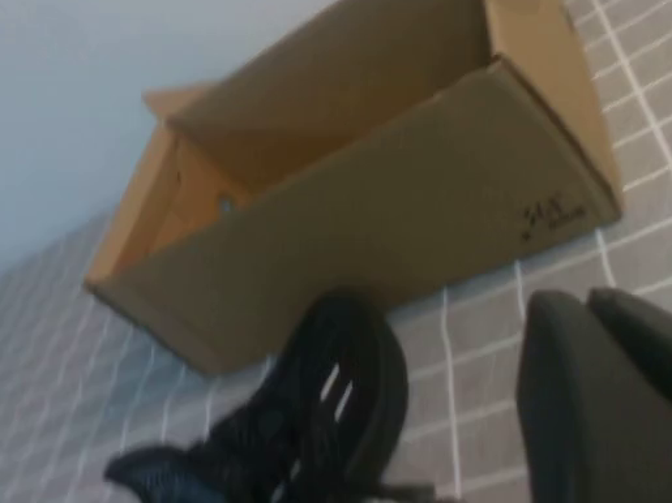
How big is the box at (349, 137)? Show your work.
True span ~ 35.0 cm
Edge pixels: (109, 232), (580, 46)
Span in pixels = sqrt((580 - 109)**2 + (232 - 46)**2) = 506 px
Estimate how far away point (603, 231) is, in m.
0.43
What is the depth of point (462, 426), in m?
0.40
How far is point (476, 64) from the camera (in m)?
0.60
